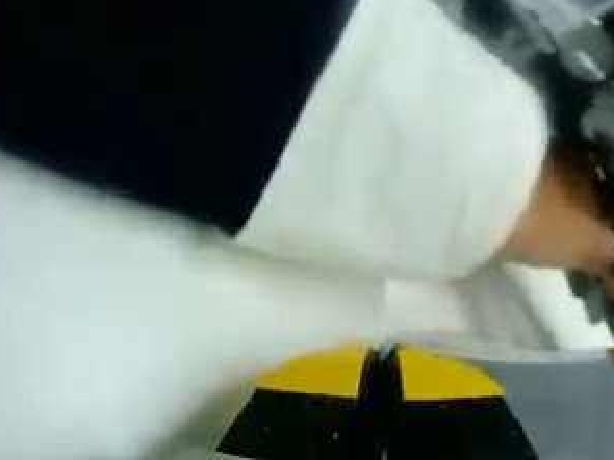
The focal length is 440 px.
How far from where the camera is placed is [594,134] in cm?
19.9

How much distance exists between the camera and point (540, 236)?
0.19m

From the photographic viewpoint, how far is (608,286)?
20.8 cm

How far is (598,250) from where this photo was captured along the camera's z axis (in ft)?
0.63

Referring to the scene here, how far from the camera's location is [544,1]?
1.055 feet
